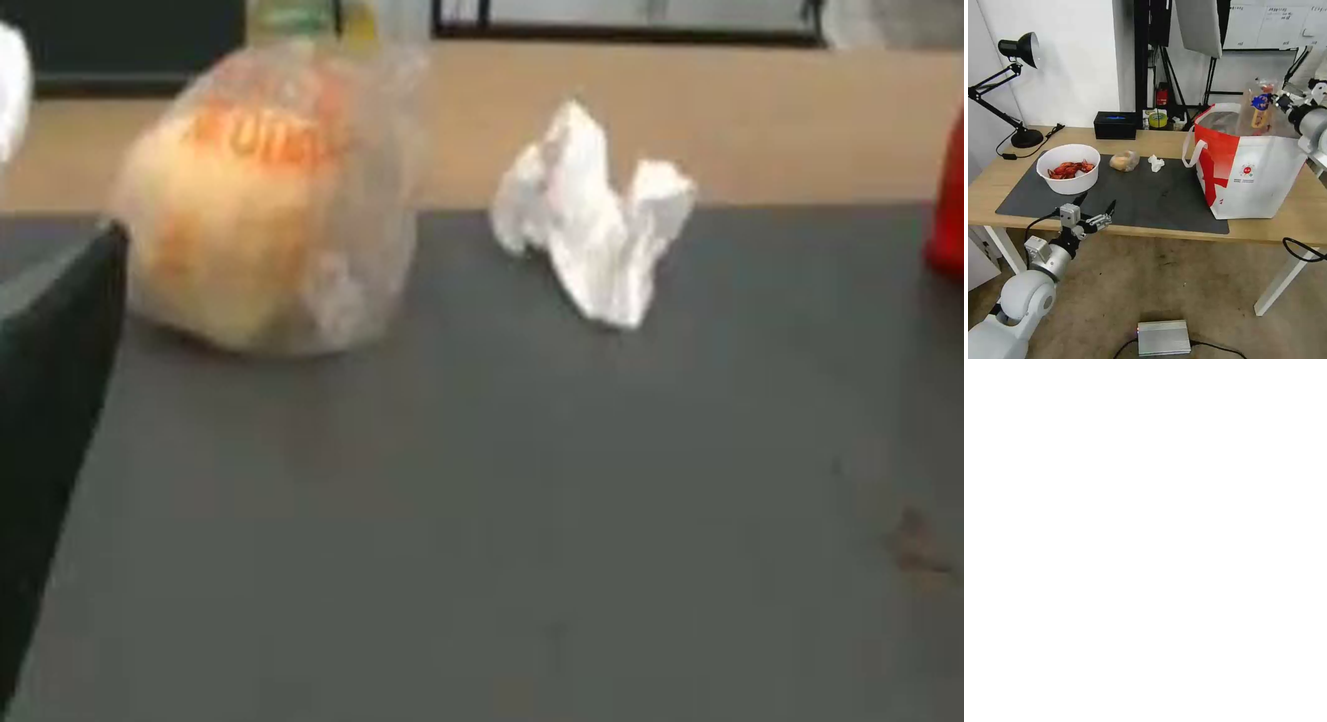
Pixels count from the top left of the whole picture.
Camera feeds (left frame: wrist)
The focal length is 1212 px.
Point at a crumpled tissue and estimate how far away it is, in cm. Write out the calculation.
Position in the image: (597, 211)
Endpoints: (512, 164), (660, 260)
Apparent size = √((660 - 512)² + (260 - 164)²) = 176 px
Physical size ≈ 6.9 cm
Distance = focal length · physical size / apparent size = 1212 · 6.9 / 176 = 47.5 cm
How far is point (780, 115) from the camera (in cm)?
74.0
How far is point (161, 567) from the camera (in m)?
0.32
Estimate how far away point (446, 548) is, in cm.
33.8
